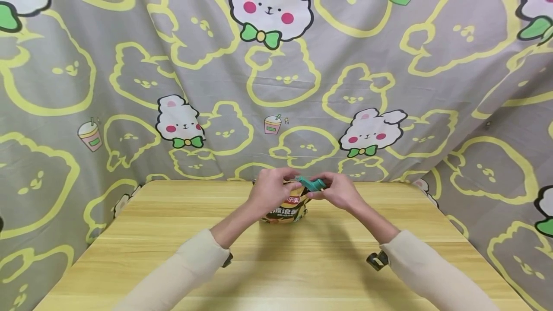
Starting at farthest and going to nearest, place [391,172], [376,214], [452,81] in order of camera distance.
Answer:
[391,172] > [452,81] > [376,214]

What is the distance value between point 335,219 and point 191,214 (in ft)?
1.445

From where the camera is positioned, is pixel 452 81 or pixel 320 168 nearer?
pixel 452 81

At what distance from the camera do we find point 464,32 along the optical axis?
476 millimetres

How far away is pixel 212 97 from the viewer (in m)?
0.566

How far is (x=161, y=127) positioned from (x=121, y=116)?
0.104 meters

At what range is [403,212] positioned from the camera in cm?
60.2

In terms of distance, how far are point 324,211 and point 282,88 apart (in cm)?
42.9

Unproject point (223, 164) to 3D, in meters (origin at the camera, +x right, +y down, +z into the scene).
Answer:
(-0.186, 0.033, 0.709)

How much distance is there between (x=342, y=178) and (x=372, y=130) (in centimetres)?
30.4

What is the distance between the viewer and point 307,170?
0.734 m

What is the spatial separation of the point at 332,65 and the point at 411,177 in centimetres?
51.9

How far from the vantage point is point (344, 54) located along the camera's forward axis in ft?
1.702

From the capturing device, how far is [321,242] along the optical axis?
1.739ft

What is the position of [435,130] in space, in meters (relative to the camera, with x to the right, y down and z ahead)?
(0.471, -0.084, 0.594)

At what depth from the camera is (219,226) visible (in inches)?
13.54

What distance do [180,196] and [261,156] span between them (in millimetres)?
311

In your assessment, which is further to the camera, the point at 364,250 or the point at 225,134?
the point at 225,134

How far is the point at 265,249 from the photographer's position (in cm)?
51.0

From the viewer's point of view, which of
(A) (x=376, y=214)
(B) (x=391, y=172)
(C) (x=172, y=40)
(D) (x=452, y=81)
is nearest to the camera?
(A) (x=376, y=214)

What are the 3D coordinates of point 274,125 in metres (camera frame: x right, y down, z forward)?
(-0.007, -0.109, 0.642)

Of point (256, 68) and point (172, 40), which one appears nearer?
point (172, 40)

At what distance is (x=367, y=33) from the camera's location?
483 mm
